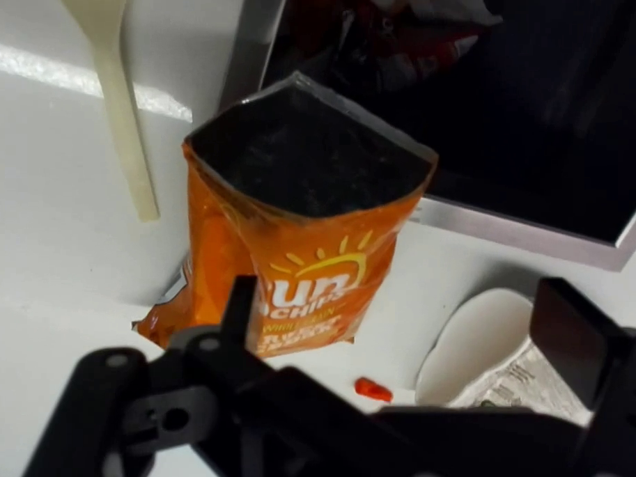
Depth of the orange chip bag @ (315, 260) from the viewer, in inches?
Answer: 7.6 in.
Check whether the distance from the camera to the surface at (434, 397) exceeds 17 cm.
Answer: Yep.
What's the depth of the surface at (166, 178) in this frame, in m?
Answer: 0.263 m.
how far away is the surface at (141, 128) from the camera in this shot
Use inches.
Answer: 9.8 in.
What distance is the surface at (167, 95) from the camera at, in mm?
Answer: 243 mm.
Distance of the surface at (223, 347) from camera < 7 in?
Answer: Yep.
